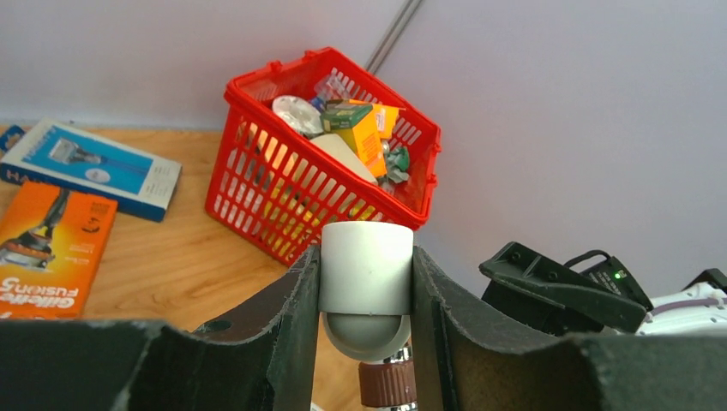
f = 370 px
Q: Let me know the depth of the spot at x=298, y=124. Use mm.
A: 610 mm
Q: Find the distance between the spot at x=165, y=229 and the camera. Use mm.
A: 547 mm
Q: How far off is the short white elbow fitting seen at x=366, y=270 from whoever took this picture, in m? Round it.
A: 0.12 m
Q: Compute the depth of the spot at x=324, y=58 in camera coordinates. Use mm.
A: 789 mm
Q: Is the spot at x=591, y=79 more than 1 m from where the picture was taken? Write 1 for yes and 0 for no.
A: 0
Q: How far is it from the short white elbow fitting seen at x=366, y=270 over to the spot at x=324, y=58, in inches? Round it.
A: 30 in
